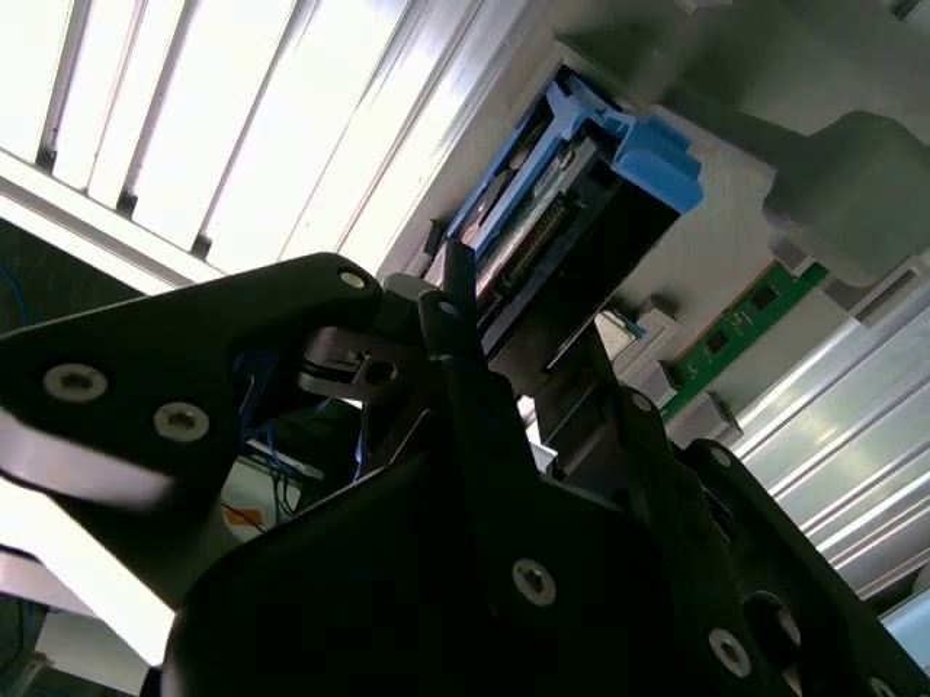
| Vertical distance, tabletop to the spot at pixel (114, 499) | 22.1 centimetres |
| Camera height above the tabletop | 26.4 centimetres |
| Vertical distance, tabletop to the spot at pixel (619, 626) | 22.1 centimetres |
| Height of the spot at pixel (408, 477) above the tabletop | 20.6 centimetres |
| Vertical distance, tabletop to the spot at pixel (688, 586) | 21.5 centimetres |
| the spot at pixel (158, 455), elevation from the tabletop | 21.8 centimetres |
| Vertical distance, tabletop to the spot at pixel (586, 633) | 22.4 centimetres |
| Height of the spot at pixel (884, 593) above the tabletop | 0.0 centimetres |
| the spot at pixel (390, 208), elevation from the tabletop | 0.0 centimetres |
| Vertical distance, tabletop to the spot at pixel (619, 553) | 20.9 centimetres |
